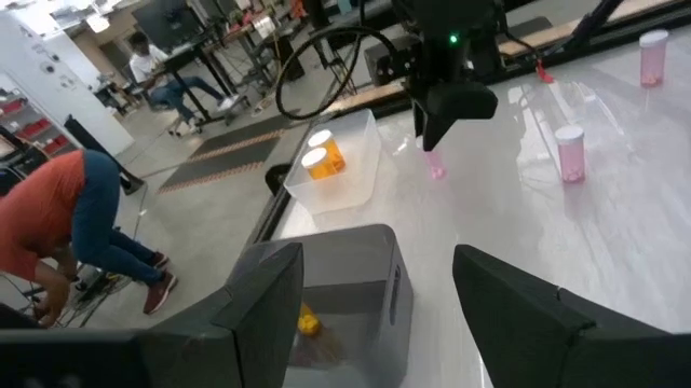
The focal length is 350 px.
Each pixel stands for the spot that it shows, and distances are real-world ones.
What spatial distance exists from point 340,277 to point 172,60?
13.393 ft

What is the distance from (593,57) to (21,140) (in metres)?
3.63

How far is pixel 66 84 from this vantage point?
4.16m

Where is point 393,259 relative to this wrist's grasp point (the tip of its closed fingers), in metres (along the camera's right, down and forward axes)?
(0.030, 0.036, 0.203)

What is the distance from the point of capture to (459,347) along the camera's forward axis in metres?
0.31

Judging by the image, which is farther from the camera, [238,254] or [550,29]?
[238,254]

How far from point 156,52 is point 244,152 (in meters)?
1.61

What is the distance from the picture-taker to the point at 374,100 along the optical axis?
2.552ft

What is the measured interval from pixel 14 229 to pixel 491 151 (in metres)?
2.11

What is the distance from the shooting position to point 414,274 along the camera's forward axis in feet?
1.28

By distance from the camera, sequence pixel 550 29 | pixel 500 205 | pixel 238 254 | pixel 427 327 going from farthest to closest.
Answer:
pixel 238 254, pixel 550 29, pixel 500 205, pixel 427 327

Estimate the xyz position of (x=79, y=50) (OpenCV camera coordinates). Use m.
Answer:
(-3.382, -1.853, 4.344)

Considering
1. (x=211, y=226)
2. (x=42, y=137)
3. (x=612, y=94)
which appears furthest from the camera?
(x=42, y=137)

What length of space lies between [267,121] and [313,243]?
139.95 inches

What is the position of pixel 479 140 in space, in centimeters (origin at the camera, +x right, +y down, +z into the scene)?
(19.6, -8.5, 52.0)

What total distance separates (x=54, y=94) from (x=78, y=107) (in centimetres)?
25.4

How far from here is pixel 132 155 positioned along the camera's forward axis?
4821 millimetres

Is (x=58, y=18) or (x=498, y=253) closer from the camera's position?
(x=498, y=253)

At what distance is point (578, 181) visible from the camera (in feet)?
1.27

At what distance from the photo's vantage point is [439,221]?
0.43 meters

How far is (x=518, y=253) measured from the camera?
1.161 ft

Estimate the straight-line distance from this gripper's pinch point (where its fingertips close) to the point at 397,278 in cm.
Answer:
21.8

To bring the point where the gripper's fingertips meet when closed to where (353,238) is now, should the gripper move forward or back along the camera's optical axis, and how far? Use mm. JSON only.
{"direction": "forward", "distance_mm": 255}

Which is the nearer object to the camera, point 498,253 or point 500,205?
point 498,253

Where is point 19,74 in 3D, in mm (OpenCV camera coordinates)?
(-3555, -1327, 3750)

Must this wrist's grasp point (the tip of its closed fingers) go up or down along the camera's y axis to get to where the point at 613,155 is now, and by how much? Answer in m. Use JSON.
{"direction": "up", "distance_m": 0.066}

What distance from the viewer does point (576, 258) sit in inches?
12.83
